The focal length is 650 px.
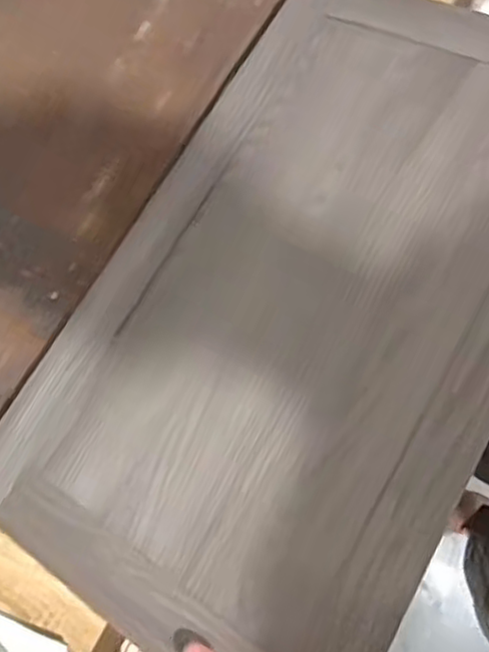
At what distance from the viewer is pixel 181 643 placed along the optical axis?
1.750 feet

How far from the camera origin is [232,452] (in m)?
0.587

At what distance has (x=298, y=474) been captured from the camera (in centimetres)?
56.2

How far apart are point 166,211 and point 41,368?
0.201 metres

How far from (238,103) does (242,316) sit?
231mm

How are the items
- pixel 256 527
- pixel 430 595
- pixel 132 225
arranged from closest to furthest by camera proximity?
pixel 256 527 → pixel 132 225 → pixel 430 595

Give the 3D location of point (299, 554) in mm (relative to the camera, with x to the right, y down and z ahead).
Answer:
(45, 178, 540)

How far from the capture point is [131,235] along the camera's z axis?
68.8 cm

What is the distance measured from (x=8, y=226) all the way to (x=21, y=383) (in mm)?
165

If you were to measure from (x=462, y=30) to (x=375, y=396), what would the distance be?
376 mm

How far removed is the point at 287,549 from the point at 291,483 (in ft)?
0.166

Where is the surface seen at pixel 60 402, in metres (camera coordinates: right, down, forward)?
(-0.174, 0.069, 0.640)

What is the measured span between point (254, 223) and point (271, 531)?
11.41 inches

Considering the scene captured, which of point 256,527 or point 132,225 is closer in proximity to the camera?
point 256,527

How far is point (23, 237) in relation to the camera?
69.1 cm

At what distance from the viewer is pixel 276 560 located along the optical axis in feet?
1.785

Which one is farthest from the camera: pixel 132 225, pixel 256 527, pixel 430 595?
pixel 430 595

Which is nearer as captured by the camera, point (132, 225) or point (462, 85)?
point (462, 85)

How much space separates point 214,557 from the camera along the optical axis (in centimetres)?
56.0

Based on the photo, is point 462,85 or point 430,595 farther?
point 430,595

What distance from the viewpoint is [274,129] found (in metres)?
0.658

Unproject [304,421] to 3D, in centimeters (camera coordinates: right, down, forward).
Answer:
(5.3, 8.0, 57.7)

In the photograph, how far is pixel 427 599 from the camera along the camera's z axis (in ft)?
4.369
